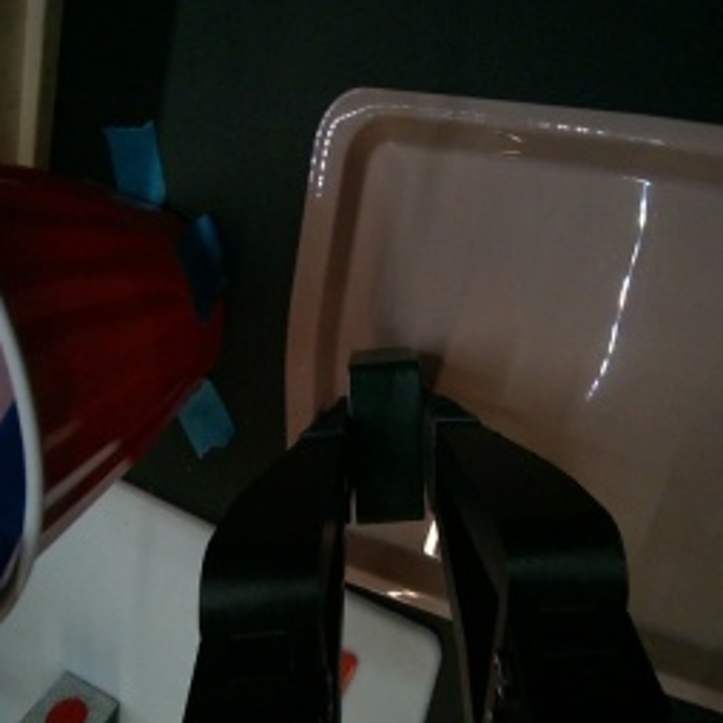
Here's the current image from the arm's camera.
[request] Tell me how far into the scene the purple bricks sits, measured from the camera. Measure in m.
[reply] not visible
[request] Work out how far the dark green sushi block is from the camera's viewpoint. Measure in m.
[reply] 0.128 m
